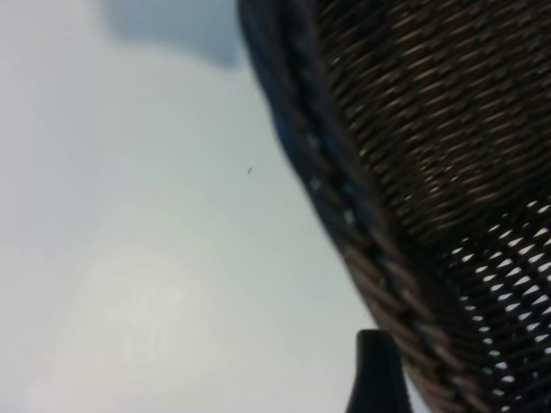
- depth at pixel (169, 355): 26.3 centimetres
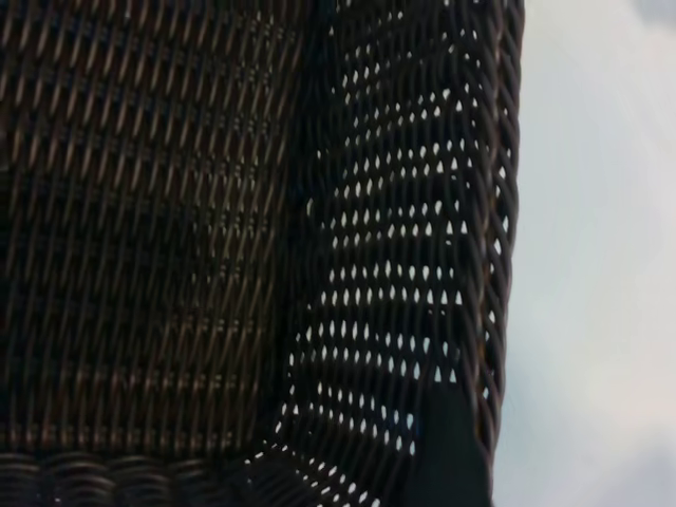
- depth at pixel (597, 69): 29.3 centimetres
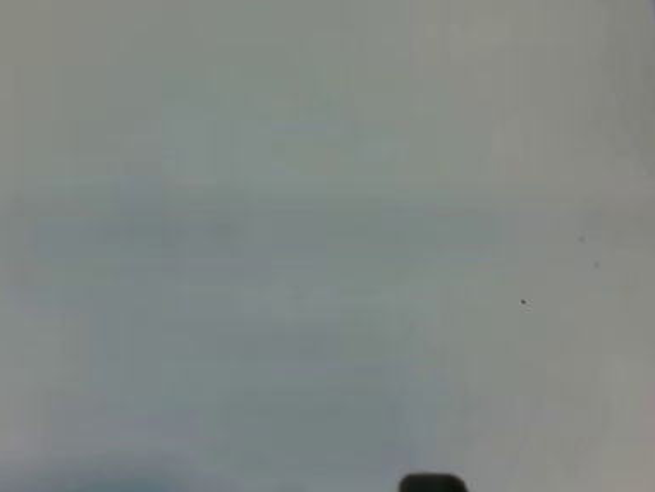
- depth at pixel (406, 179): 28.9 centimetres
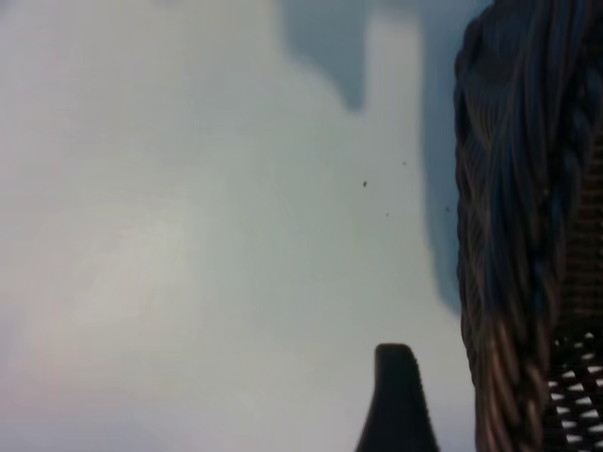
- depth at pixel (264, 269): 23.0 centimetres
